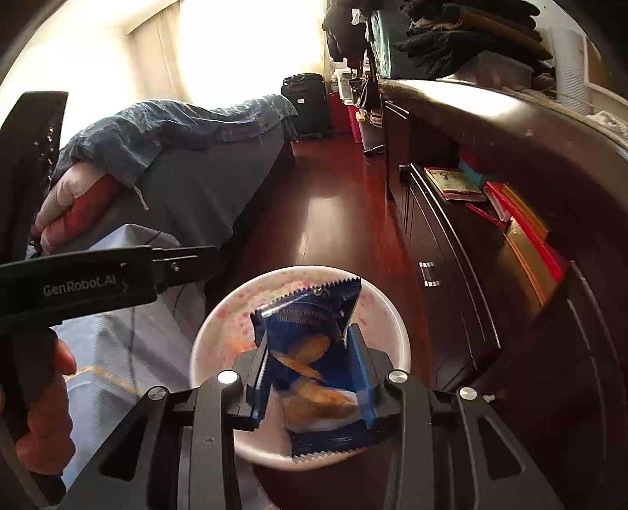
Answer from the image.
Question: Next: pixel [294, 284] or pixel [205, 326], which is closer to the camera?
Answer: pixel [205, 326]

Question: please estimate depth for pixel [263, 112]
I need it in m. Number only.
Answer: 1.123

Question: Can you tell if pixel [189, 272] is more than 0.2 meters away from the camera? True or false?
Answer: False.

